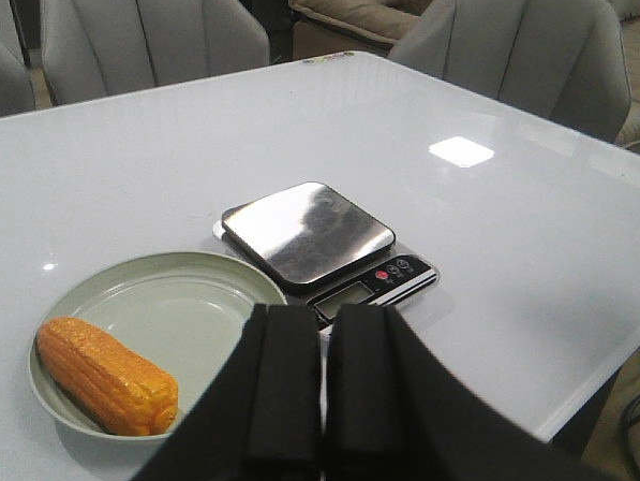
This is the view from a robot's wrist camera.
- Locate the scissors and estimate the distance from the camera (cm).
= Not in the image
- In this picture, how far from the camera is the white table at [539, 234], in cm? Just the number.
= 60.8
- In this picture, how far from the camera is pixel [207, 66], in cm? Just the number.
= 123.0
